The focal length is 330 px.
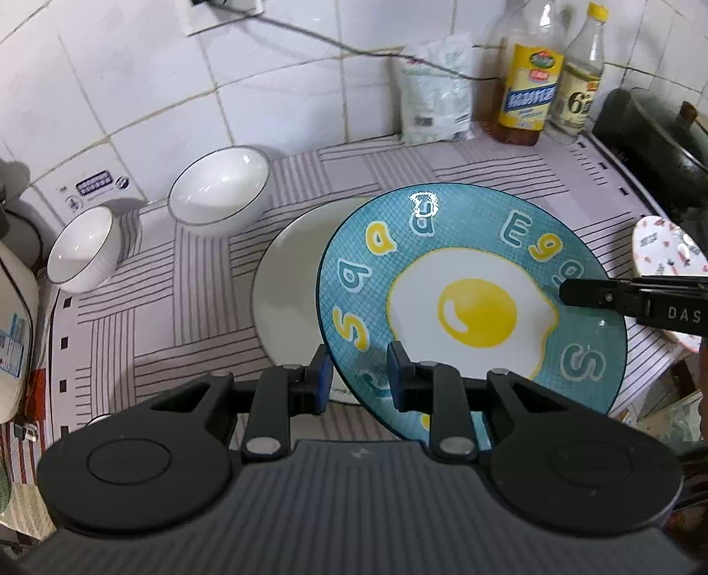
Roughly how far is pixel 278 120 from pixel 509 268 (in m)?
0.320

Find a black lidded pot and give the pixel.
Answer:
[664, 142]

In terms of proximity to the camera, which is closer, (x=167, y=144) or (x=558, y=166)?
(x=167, y=144)

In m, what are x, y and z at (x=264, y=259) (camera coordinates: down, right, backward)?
(-0.013, -0.083, -0.290)

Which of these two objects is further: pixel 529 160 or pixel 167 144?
pixel 529 160

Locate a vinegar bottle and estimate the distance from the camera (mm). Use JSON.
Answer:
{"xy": [580, 93], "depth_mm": 349}

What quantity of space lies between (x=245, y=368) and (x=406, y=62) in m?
0.370

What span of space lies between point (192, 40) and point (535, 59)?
1.305 feet

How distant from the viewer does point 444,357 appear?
0.184 metres

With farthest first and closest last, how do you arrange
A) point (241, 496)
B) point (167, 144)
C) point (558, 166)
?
1. point (558, 166)
2. point (167, 144)
3. point (241, 496)

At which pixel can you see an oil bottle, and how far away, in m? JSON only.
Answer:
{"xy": [527, 84], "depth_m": 0.337}

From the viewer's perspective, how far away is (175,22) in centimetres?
22.3

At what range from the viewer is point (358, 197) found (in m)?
0.335

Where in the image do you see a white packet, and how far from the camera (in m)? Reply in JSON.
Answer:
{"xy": [436, 89], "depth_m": 0.346}

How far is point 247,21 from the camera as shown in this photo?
25.6 centimetres

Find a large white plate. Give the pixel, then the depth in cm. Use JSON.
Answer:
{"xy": [288, 283], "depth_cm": 29.1}

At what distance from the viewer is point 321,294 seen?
16.9cm

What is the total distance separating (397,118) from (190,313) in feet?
1.189

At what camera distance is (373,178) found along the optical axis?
0.387m

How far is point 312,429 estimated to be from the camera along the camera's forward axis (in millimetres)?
246

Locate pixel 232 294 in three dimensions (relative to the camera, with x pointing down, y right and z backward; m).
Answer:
(0.020, -0.124, -0.313)

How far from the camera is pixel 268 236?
1.136ft
